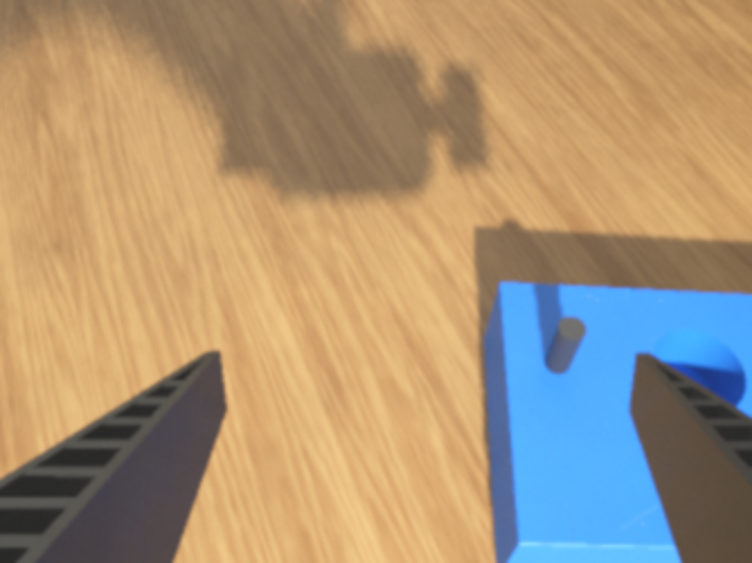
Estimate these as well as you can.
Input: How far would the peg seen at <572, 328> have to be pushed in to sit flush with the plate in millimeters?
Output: 27
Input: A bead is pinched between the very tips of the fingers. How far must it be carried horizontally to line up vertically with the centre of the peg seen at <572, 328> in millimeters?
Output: 99
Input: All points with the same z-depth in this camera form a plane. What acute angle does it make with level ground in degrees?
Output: 36
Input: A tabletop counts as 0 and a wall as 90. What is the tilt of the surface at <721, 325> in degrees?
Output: 1
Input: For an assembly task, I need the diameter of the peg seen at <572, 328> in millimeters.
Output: 11
